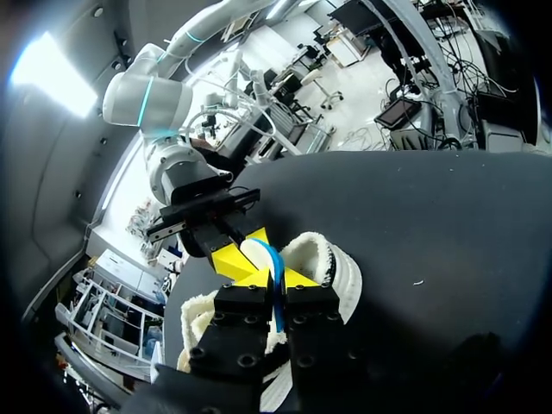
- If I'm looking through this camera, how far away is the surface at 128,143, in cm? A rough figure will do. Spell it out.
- three hundred sixteen centimetres
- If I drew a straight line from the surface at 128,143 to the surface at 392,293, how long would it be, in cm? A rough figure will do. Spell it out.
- five hundred three centimetres
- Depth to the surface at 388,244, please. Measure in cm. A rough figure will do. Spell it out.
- thirteen centimetres
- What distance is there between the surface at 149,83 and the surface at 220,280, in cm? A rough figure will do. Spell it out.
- thirty-seven centimetres
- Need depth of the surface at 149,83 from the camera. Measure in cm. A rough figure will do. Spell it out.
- eighteen centimetres
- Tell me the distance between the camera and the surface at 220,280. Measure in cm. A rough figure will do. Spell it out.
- thirty-two centimetres
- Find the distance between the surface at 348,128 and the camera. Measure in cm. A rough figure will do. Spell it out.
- one hundred seventy-two centimetres
